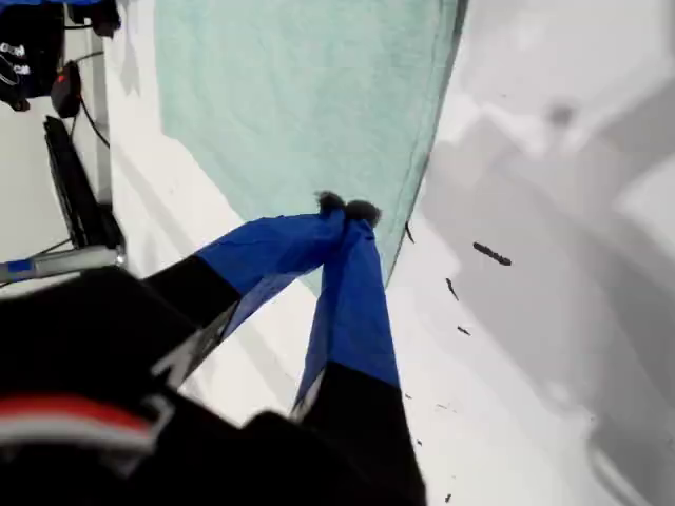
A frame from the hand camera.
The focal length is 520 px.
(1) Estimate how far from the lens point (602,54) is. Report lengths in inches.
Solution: 5.4 in
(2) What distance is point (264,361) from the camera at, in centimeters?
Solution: 32.1 cm
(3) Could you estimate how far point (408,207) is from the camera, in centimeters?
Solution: 20.0 cm
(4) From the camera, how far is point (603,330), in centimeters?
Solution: 15.2 cm
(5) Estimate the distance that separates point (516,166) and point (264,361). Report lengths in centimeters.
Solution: 21.0 cm
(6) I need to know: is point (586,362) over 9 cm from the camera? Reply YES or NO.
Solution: YES
